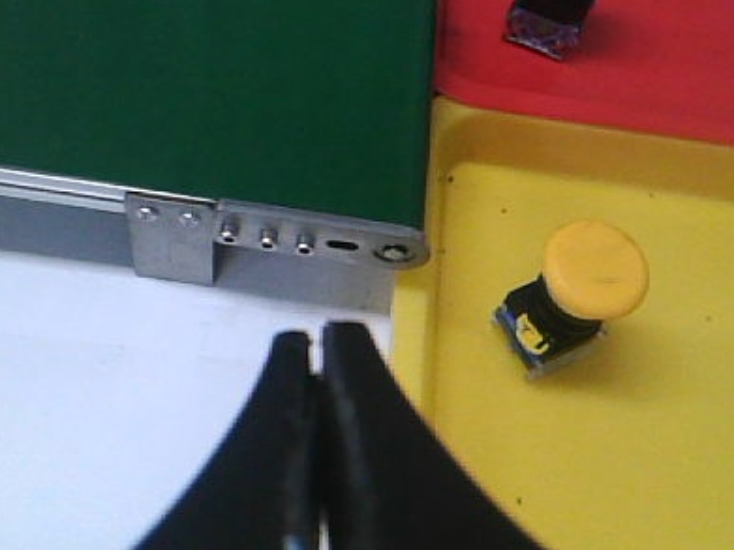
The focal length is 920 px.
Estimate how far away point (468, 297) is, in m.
0.40
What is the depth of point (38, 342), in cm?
37.4
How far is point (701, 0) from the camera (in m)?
0.50
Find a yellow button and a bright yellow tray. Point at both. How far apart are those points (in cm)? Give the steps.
Yellow button: pixel (596, 271), depth: about 32.8 cm
Bright yellow tray: pixel (721, 464), depth: about 37.0 cm
Gap in the image plane: about 10.3 cm
Depth gap = 37.0 - 32.8 = 4.2 cm
Straight-line distance = sqrt(gap in the image plane^2 + depth gap^2) = sqrt(10.3^2 + 4.2^2) = 11.1 cm
